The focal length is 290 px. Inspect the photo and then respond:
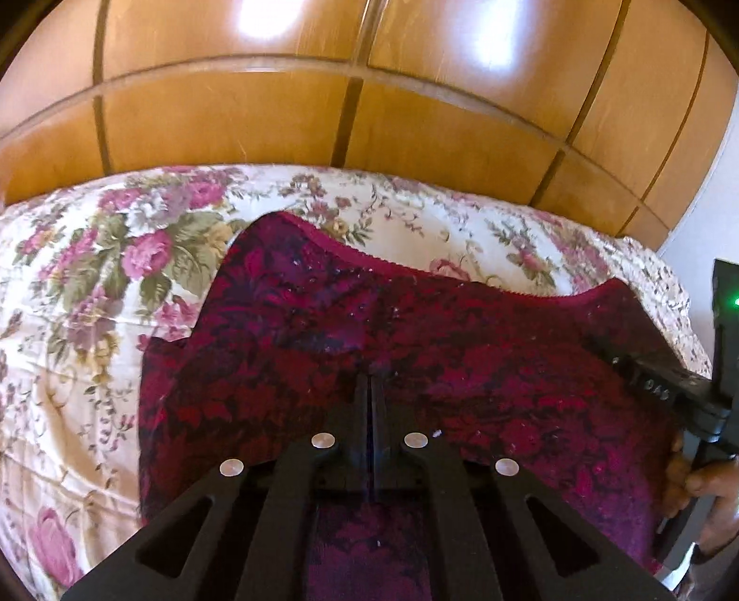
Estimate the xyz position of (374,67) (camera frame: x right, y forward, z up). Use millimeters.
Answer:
(7, 289, 302)

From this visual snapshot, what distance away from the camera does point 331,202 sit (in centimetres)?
27.9

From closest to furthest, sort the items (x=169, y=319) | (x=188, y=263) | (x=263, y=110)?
(x=169, y=319), (x=188, y=263), (x=263, y=110)

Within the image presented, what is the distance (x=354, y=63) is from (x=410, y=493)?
1.363ft

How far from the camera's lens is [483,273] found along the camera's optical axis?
26.4cm

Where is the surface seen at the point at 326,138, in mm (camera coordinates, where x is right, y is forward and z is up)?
(-59, 363, 227)

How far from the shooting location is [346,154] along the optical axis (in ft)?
1.272

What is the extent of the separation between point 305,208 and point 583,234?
519mm

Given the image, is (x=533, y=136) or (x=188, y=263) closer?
(x=188, y=263)

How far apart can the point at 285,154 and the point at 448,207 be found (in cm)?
23.8

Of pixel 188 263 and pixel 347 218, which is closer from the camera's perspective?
pixel 188 263

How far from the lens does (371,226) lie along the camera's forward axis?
10.42 inches

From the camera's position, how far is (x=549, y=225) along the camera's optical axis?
419mm

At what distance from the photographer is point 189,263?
7.71 inches

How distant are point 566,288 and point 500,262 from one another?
10.7cm

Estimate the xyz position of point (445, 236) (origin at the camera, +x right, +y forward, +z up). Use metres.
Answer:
(0.076, 0.282, 0.064)

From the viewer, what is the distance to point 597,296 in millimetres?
215

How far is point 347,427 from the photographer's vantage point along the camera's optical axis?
0.085 m

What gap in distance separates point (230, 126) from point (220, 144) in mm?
32

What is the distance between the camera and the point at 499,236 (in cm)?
32.1

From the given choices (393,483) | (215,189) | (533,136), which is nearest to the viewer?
(393,483)

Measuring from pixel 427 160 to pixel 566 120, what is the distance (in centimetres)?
28.0

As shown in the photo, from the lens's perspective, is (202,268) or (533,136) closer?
(202,268)
